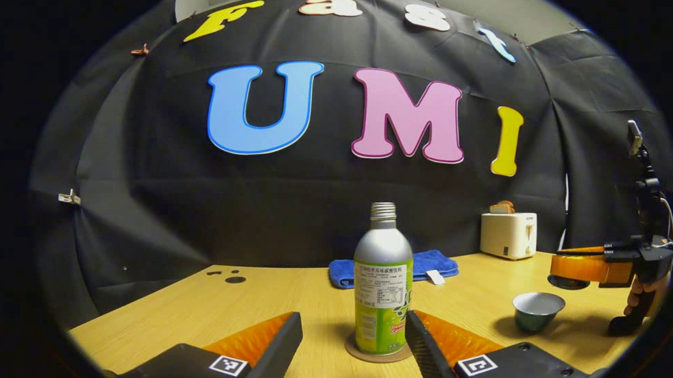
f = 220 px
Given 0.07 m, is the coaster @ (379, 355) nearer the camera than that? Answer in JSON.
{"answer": false}
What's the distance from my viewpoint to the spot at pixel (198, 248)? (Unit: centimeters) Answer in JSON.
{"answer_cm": 53.1}
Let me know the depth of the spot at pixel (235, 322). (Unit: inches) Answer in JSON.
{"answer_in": 10.2}
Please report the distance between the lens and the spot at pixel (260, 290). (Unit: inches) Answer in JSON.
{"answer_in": 15.9}
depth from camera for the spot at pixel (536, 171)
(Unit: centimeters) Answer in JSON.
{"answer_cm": 63.5}
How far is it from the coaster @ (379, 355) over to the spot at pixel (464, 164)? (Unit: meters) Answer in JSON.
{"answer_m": 0.644}
